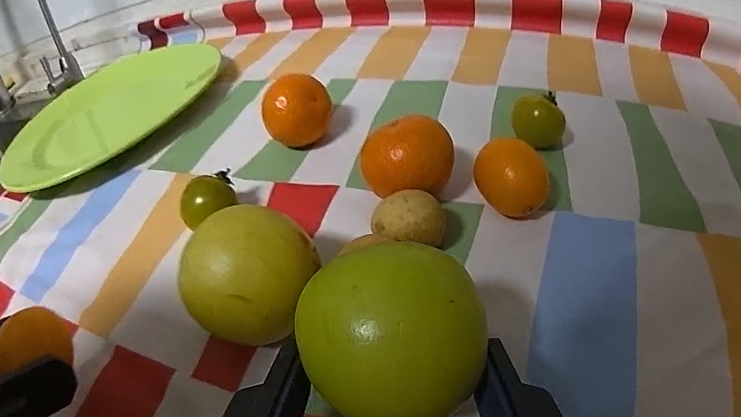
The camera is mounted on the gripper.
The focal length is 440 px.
### Am I right that the tangerine is wider than 2 centimetres? Answer yes or no.
yes

### What depth would a depth sensor at the camera report for the yellow-green apple located at (x=248, y=275)? Roughly is fine. Write numbers in words.
thirteen centimetres

### Estimate the real-world distance between the large green apple located at (x=390, y=336) and the tangerine located at (x=512, y=178). Roughly is fine. Write numbers in words.
eleven centimetres

### Pick the nearer of the large green apple located at (x=390, y=336) and the tangerine.
the large green apple

